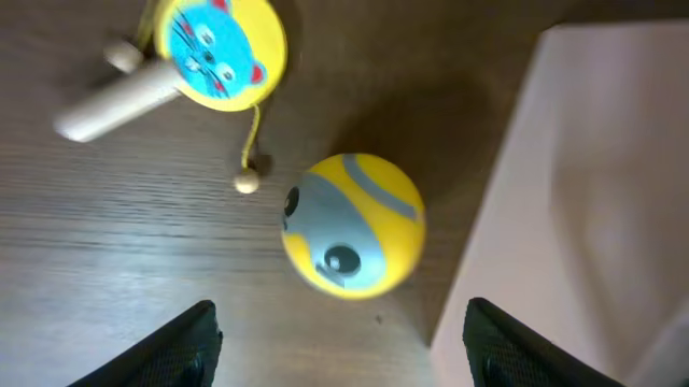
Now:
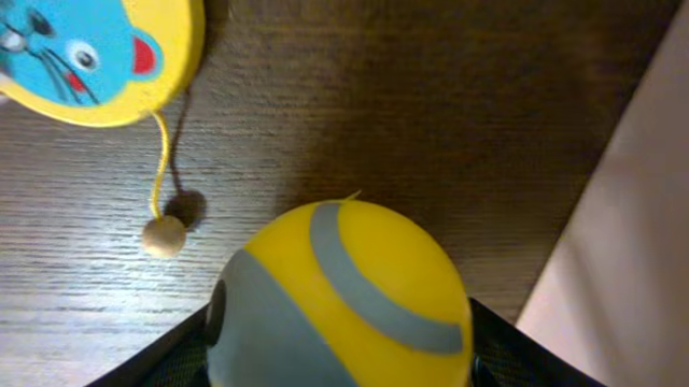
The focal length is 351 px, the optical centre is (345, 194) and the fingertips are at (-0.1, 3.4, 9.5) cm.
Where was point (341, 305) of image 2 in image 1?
[361, 191]
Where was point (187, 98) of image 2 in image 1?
[271, 102]
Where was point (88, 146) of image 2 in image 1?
[212, 127]
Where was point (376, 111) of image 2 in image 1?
[375, 114]
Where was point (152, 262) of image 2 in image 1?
[230, 202]
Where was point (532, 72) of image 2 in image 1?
[460, 97]
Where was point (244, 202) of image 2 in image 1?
[295, 162]
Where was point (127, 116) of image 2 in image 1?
[242, 106]
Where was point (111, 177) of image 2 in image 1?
[219, 145]
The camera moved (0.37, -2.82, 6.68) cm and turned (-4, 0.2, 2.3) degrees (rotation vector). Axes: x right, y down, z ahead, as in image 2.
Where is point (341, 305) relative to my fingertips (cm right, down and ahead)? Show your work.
Match in image 1: (361, 191)
Lens distortion: small
Without the rotation = (361, 191) rotated by (4, -0.2, -2.3) degrees = (359, 166)
Disparity in y = 166 − 305 = -139 px
Pixels from centre = 166 − 194 = -28 px
Depth = (focal length × move down − pixels from centre × move ahead) / disparity = (351 × (-2.82) − (-28) × 6.68) / (-139) = (-989.82 − (-187.04)) / (-139) = -802.78 / (-139) = 5.8 cm
Right of the camera = (x − centre x) × depth / focal length = (341 − 345) × 5.8 / 351 = -0.1 cm
Down from the camera = (y − centre y) × depth / focal length = (305 − 194) × 5.8 / 351 = 1.8 cm
From the fingertips = (right, down, depth) − fingertips = (-0.1, 1.8, 5.8) − (-0.1, 3.4, 9.5) = (0.0, -1.6, -3.7) cm
Between the fingers? no
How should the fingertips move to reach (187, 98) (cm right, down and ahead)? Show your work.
Match in image 1: (271, 102)
Lens distortion: small
Without the rotation = (271, 102) rotated by (4, -0.2, -2.3) degrees = (264, 78)
Disparity in x = 264 − 187 = 77 px
Pixels from centre = 264 − 345 = -81 px
Depth = (focal length × move right − pixels from centre × move ahead) / disparity = (351 × 0.37 − (-81) × 6.68) / 77 = (129.87 − (-541.08)) / 77 = 670.95 / 77 = 8.7 cm
Right of the camera = (x − centre x) × depth / focal length = (187 − 345) × 8.7 / 351 = -3.9 cm
Down from the camera = (y − centre y) × depth / focal length = (98 − 194) × 8.7 / 351 = -2.4 cm
From the fingertips = (right, down, depth) − fingertips = (-3.9, -2.4, 8.7) − (-0.1, 3.4, 9.5) = (-3.8, -5.8, -0.8) cm
Between the fingers? no
